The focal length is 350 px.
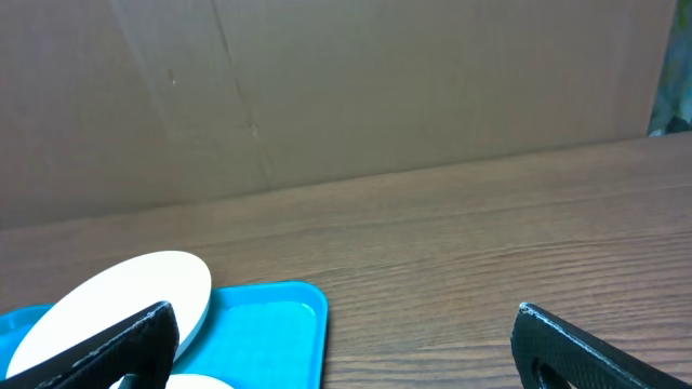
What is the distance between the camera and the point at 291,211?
1.856 ft

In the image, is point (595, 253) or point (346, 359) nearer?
point (346, 359)

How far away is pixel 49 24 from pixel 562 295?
2.495ft

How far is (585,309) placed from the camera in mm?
302

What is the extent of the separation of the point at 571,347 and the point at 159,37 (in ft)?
2.05

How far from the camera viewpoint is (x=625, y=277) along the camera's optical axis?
32.6cm

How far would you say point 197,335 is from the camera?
351 millimetres

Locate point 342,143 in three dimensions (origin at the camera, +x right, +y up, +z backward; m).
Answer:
(-0.001, 0.086, -0.607)

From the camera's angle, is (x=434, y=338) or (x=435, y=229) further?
(x=435, y=229)

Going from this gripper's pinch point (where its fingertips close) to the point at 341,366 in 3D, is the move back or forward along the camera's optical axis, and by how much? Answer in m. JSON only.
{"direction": "forward", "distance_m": 0.199}

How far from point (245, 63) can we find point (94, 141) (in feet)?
1.04

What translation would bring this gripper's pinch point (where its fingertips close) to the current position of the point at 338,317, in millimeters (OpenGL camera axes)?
(-4, -87, -251)

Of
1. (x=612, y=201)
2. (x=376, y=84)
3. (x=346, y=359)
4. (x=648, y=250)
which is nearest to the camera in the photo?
(x=346, y=359)

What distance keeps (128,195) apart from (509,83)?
70.9cm

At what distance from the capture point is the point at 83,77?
56.1 cm

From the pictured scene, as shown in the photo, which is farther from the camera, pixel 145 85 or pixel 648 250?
pixel 145 85

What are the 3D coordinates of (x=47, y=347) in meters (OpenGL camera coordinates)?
(-0.292, -0.152, -0.343)

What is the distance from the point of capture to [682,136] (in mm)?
561

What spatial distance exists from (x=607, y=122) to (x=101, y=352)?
0.72m

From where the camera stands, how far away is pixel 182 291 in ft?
1.30

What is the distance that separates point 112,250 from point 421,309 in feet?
1.62

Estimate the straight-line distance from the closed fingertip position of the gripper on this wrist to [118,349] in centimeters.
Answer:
5.2

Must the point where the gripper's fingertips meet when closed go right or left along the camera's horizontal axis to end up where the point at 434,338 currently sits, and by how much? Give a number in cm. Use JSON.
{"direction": "right", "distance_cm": 7.9}

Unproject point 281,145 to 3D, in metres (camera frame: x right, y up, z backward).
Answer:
(-0.106, 0.083, -0.611)

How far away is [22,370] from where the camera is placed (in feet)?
1.04

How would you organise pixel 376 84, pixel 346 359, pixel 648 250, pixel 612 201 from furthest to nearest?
pixel 376 84 → pixel 612 201 → pixel 648 250 → pixel 346 359

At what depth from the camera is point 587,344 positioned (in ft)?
0.23
